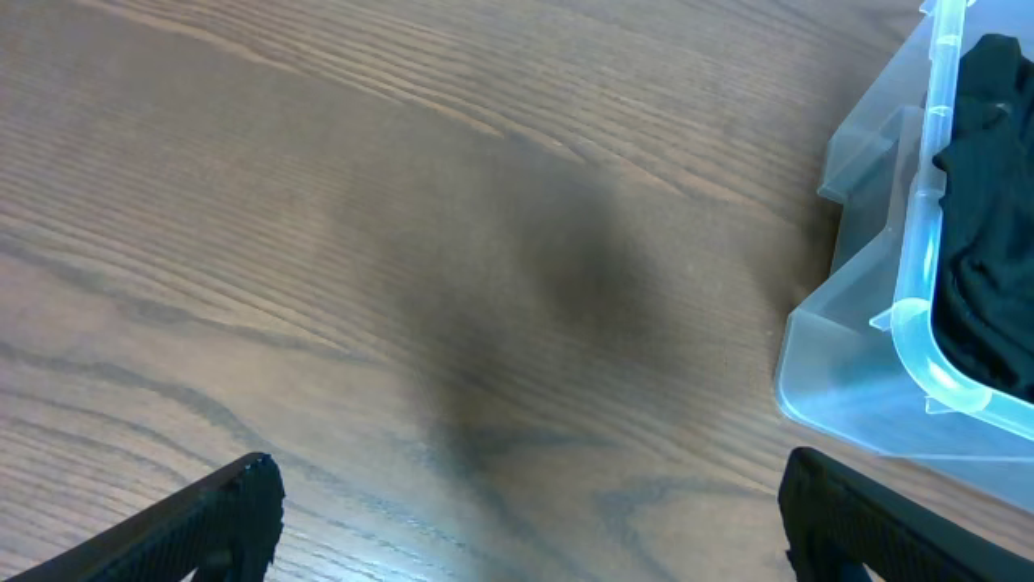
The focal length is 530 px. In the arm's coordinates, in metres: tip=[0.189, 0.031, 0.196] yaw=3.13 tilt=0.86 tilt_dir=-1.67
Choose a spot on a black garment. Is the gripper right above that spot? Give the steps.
Black garment: pixel (986, 267)
Spot straight below the gripper: (480, 500)
Gap right in the image ≈ 0.201 m
Gap up in the image ≈ 0.087 m
Image right, in the arm's axes = (cos(yaw), sin(yaw)) = (cos(3.13), sin(3.13)) = (-1.000, 0.012)
Image up, in the arm's axes = (-sin(yaw), cos(yaw)) = (-0.012, -1.000)
Move = gap right × image right + gap up × image up = 0.201 × (-1.000, 0.012) + 0.087 × (-0.012, -1.000) = (-0.202, -0.085) m
New position = tip + move = (0.189, 0.031) + (-0.202, -0.085) = (-0.013, -0.054) m
Length of the move = √((-0.202)² + (-0.085)²) = 0.219 m
Lined up (within 0.02 m)? 0.219 ≥ 0.02, so no
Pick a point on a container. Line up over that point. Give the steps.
Container: pixel (870, 385)
Spot straight below the gripper: (480, 500)
Gap right in the image ≈ 0.165 m
Gap up in the image ≈ 0.046 m
Image right, in the arm's axes = (cos(yaw), sin(yaw)) = (cos(3.13), sin(3.13)) = (-1.000, 0.012)
Image up, in the arm's axes = (-sin(yaw), cos(yaw)) = (-0.012, -1.000)
Move = gap right × image right + gap up × image up = 0.165 × (-1.000, 0.012) + 0.046 × (-0.012, -1.000) = (-0.166, -0.044) m
New position = tip + move = (0.189, 0.031) + (-0.166, -0.044) = (0.023, -0.013) m
Length of the move = √((-0.166)² + (-0.044)²) = 0.172 m
Lined up before the move (within 0.02 m)? 0.172 ≥ 0.02, so no
